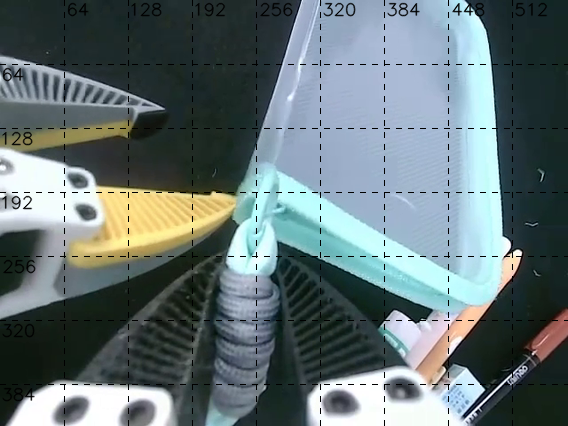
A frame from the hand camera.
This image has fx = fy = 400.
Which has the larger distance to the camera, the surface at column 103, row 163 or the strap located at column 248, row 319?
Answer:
That would be the surface at column 103, row 163.
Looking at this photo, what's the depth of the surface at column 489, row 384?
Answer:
Roughly 23.2 cm.
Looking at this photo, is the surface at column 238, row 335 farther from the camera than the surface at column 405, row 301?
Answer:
Nope
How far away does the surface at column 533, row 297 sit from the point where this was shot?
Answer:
Its depth is about 24.5 cm.
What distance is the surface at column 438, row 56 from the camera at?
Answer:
I'd say 27.3 cm.
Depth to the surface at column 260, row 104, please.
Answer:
Its depth is about 24.0 cm.
